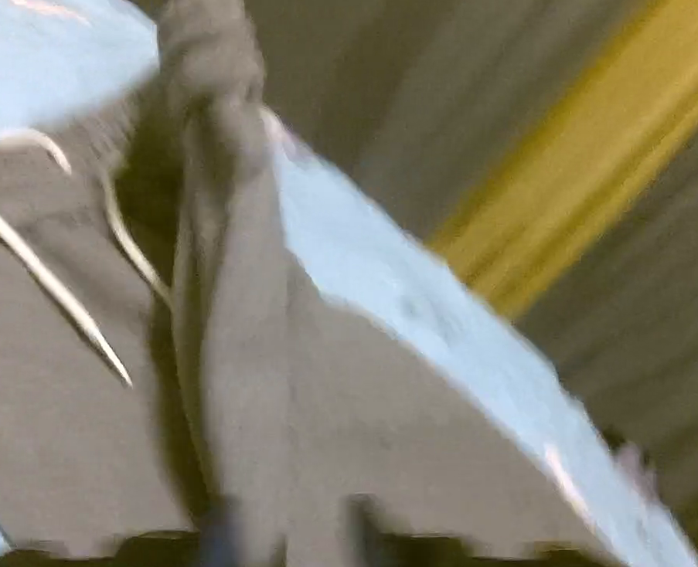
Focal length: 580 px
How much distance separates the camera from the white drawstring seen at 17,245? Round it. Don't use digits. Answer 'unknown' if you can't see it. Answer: twenty-three centimetres
